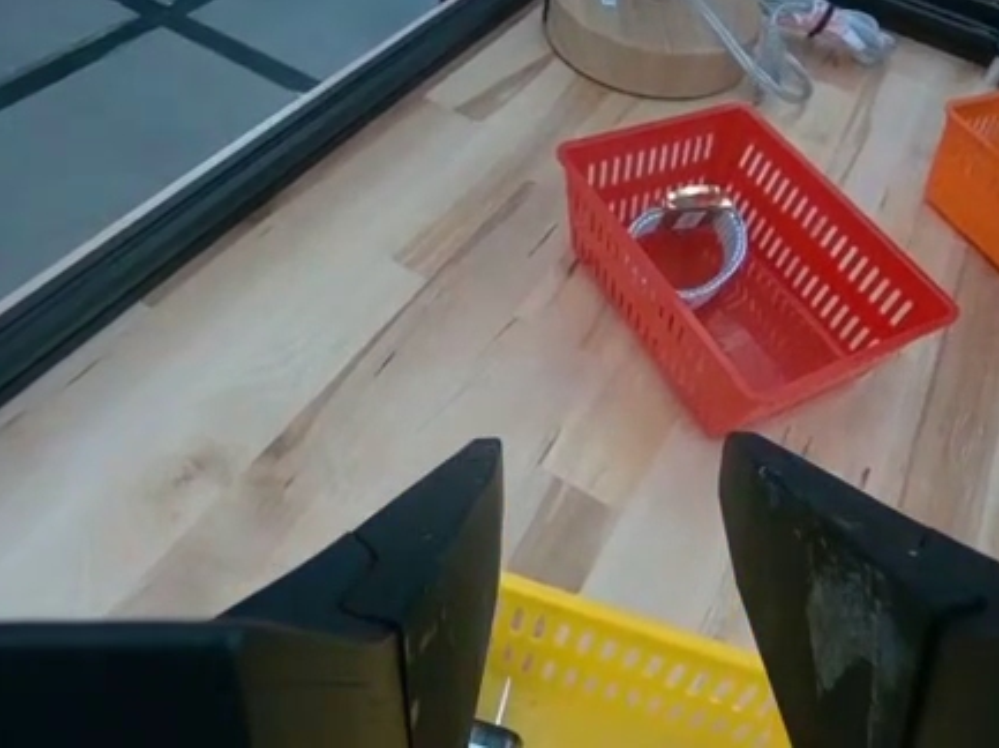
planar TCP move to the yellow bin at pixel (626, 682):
1 centimeter right; 12 centimeters down
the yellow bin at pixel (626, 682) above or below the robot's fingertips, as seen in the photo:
below
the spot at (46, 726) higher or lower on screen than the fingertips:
lower
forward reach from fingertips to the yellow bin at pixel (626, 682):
8 centimeters
